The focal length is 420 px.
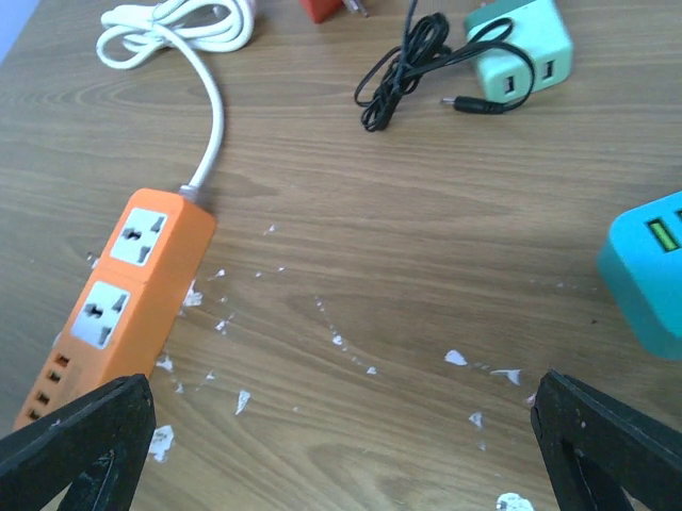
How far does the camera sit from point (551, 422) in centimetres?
9.0

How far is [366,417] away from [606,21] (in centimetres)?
22.9

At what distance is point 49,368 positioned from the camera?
0.236 m

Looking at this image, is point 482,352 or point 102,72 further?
point 102,72

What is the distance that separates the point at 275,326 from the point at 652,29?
23.7cm

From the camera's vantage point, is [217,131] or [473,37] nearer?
[473,37]

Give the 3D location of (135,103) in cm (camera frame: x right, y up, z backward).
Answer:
(-18.3, 13.6, -36.5)

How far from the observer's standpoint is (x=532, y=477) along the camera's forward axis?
154 mm

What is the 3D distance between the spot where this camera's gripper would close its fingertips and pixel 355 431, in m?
0.101

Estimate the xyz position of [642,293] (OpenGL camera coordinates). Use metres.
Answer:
(0.099, -0.012, -0.136)

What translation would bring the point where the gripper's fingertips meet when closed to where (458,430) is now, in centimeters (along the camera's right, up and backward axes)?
(4.7, -3.8, -7.4)

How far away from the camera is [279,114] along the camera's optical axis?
283 millimetres

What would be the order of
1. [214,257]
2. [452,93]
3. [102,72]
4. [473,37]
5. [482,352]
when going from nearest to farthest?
[482,352], [473,37], [452,93], [214,257], [102,72]

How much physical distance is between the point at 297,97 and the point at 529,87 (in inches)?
5.80

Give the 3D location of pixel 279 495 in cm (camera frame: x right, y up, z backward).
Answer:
(-2.9, -10.9, -18.9)

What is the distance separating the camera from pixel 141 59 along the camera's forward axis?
0.370 metres

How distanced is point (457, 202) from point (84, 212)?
0.296 m

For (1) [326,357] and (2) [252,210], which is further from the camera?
(2) [252,210]

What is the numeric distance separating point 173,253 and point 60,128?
0.899ft

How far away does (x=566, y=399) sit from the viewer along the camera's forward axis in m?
0.085

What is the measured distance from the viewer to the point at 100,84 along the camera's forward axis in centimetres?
40.5

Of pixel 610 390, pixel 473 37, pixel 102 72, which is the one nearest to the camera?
pixel 610 390

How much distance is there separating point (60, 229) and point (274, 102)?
21.1 centimetres

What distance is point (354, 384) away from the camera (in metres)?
0.194

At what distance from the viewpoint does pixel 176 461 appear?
0.714 ft

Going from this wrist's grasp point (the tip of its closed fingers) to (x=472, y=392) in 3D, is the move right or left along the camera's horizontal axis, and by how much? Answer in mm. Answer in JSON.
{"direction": "right", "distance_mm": 54}

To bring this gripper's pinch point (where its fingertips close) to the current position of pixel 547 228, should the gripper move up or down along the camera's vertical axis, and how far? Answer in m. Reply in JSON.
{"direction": "up", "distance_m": 0.046}
